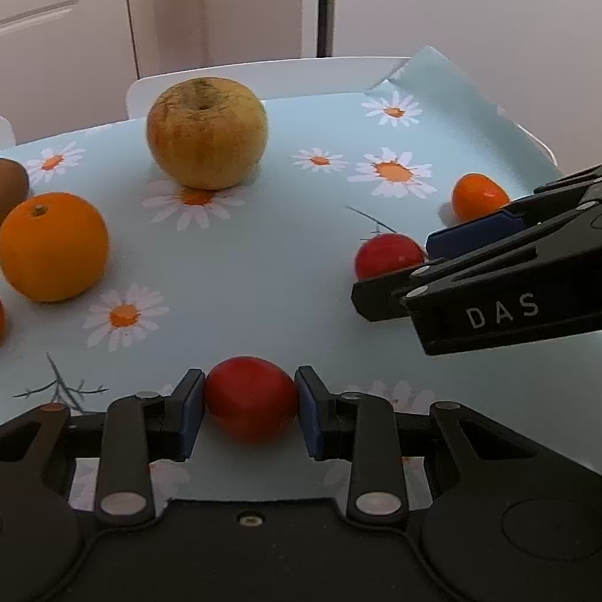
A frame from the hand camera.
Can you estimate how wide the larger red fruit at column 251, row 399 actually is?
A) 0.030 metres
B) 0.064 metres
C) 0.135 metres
A
